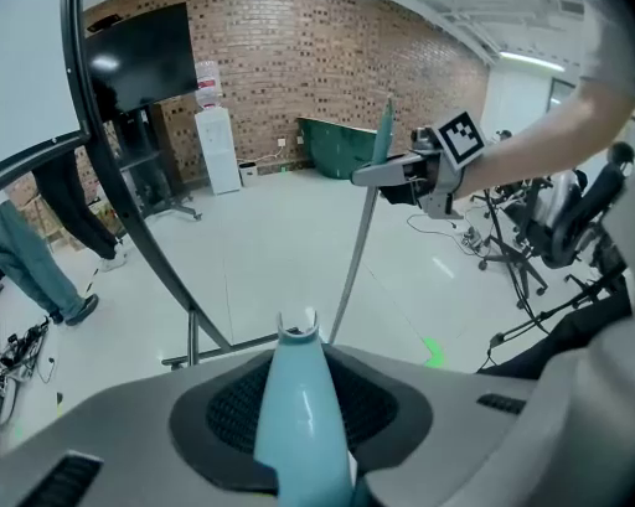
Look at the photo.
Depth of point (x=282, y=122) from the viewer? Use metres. Looks like 1.768 metres.
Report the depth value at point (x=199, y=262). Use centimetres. 97.7 centimetres or so.
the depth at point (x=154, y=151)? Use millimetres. Its depth is about 1008 millimetres.
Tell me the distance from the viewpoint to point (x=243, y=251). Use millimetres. Somewhere near 1068 millimetres.
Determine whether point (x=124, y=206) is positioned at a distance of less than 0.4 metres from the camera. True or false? true
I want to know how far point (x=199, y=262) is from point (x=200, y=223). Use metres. About 0.463 metres, straight-line.
